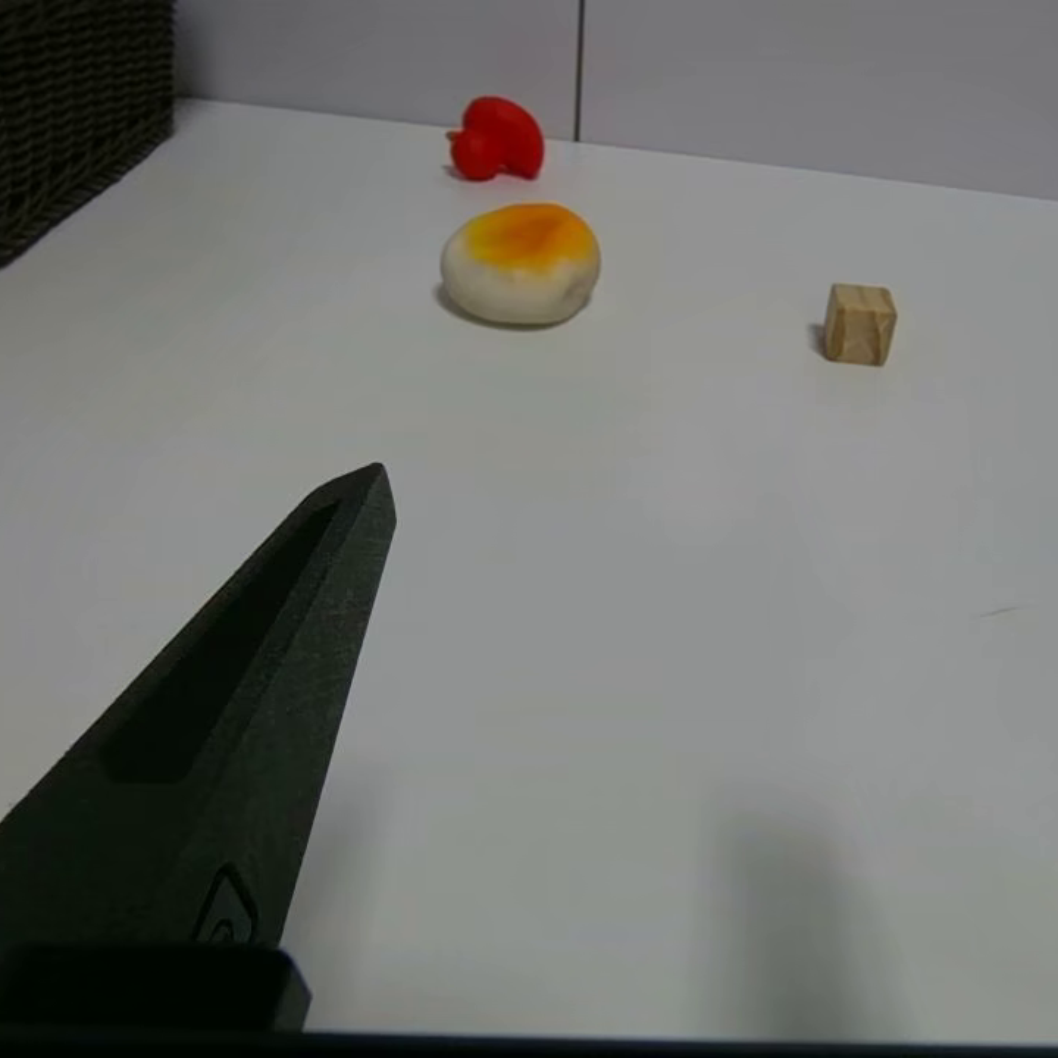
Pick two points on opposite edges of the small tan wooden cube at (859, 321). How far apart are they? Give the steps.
True span ≈ 3.1 cm
Opposite edges: (855, 363), (864, 287)
Apparent span = sqrt((864 - 855)^2 + (363 - 287)^2) = 77 px
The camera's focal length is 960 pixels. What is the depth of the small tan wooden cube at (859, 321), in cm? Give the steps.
Depth = focal length * true span / apparent span = 960 * 3.1 / 77 = 38.6 cm
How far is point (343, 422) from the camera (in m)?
0.331
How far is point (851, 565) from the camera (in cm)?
29.9
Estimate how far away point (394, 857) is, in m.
0.203
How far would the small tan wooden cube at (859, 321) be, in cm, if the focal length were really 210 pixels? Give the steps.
Depth = focal length * true span / apparent span = 210 * 3.1 / 77 = 8.5 cm
